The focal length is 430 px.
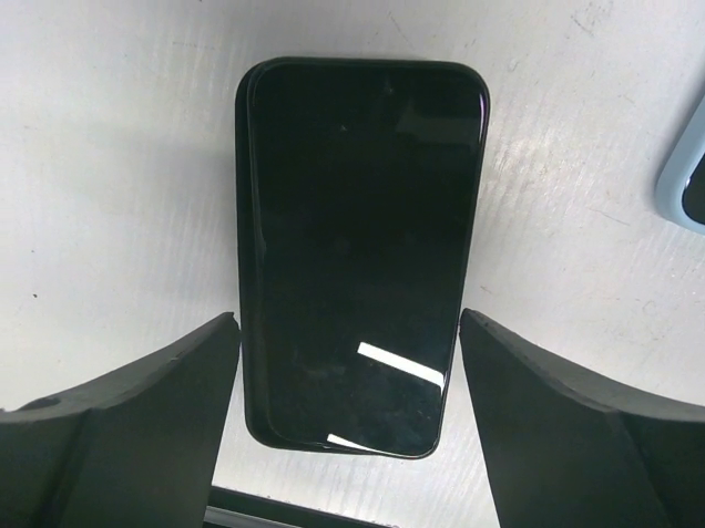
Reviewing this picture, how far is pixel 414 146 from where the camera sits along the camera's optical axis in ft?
0.471

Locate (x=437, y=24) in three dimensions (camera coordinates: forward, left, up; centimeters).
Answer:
(13.6, -2.7, 7.5)

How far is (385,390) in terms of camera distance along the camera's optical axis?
175mm

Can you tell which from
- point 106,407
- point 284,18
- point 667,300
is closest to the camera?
point 106,407

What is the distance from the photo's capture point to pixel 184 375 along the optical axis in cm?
10.1

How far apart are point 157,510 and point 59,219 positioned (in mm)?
123

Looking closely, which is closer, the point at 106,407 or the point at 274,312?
the point at 106,407

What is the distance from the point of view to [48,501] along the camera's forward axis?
0.197ft

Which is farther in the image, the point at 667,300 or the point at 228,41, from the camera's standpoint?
the point at 667,300

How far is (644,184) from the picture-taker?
150mm

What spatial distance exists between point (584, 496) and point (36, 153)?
0.623ft

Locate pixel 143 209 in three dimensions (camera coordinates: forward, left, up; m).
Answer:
(0.160, 0.077, 0.020)

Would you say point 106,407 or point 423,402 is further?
point 423,402

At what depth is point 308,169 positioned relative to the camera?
14.7 cm

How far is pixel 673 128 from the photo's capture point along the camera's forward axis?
143 mm

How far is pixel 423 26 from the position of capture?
5.35 inches

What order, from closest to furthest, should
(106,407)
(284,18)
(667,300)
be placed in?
(106,407)
(284,18)
(667,300)

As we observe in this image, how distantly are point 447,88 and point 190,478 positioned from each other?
132 millimetres

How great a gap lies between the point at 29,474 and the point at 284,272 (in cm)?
10.9

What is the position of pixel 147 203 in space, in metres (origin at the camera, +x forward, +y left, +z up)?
(0.159, 0.075, 0.022)

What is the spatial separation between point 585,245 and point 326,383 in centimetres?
11.2

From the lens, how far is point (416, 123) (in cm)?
14.1

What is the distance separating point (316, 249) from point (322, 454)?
0.101m
